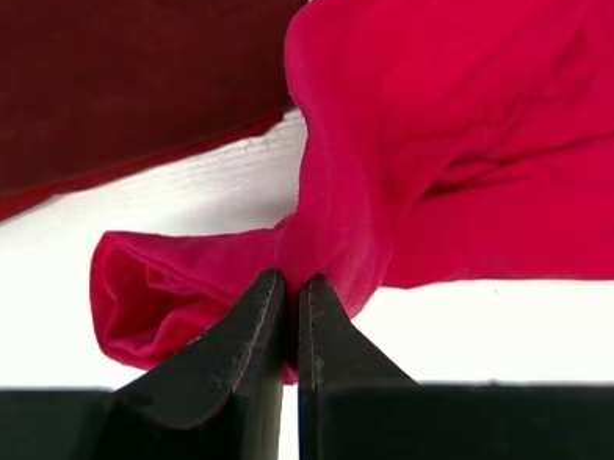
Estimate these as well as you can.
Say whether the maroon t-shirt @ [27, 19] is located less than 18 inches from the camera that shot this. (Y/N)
Y
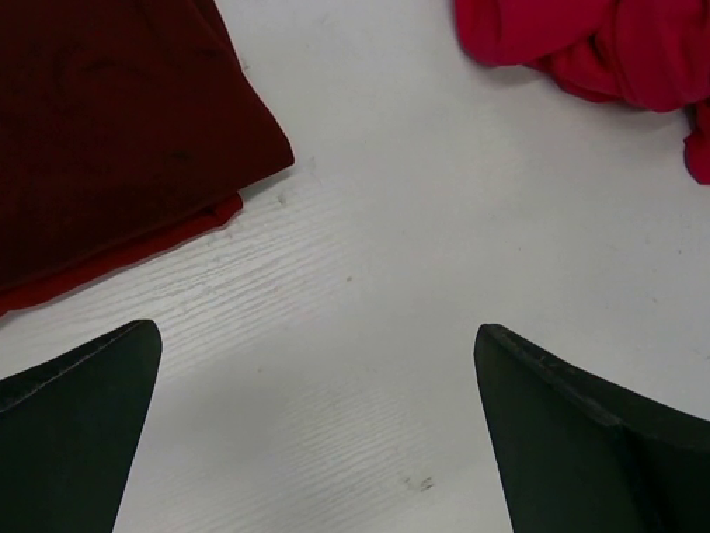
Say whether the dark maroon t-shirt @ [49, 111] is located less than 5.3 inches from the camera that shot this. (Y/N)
N
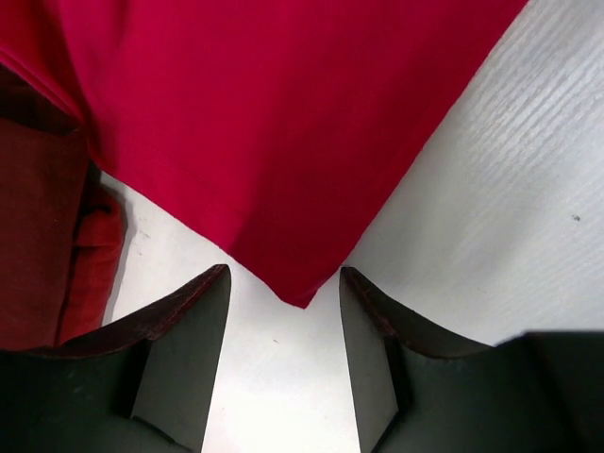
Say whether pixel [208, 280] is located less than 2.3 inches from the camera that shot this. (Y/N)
N
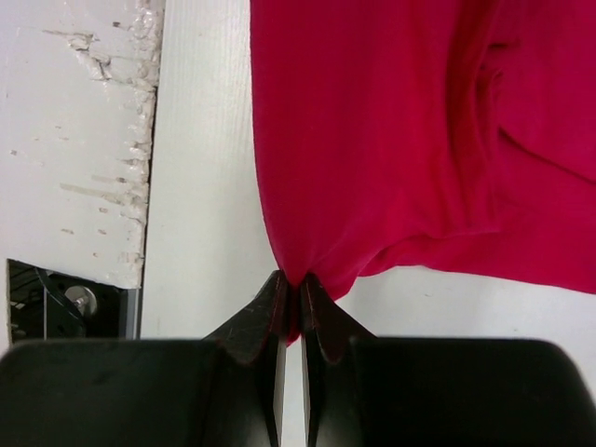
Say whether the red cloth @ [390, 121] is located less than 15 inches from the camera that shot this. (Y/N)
Y
